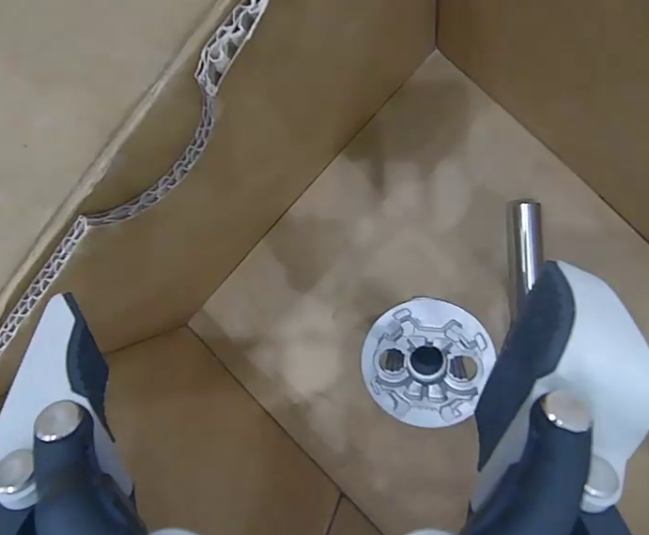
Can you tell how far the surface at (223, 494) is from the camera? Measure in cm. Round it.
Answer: 22cm.
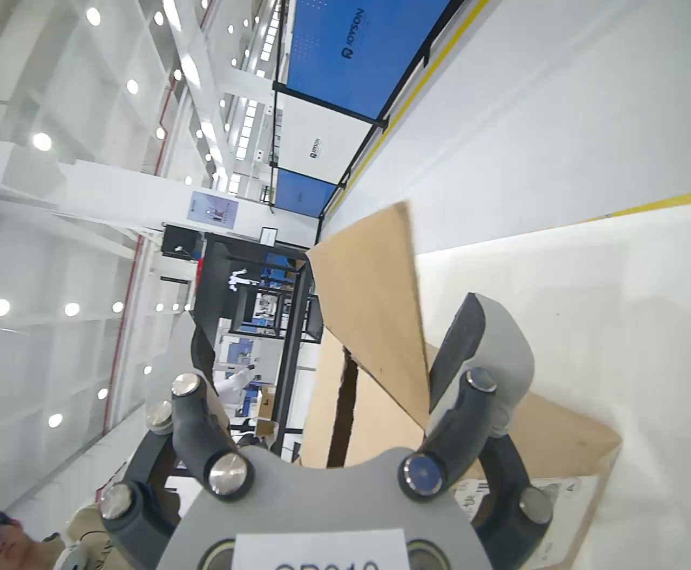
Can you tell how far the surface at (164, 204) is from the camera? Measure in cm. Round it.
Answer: 338cm.
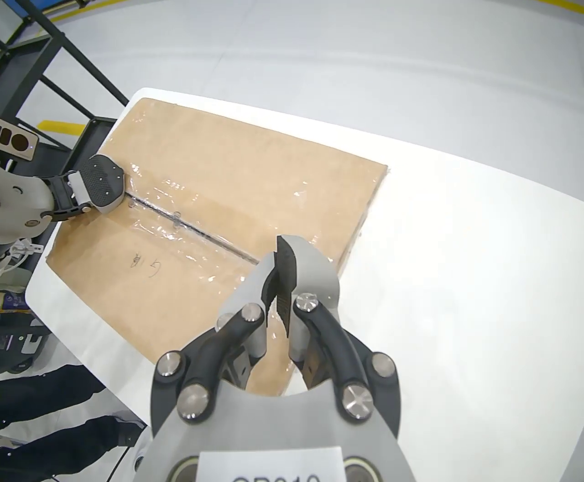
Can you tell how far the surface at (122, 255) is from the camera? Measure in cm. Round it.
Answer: 23cm.
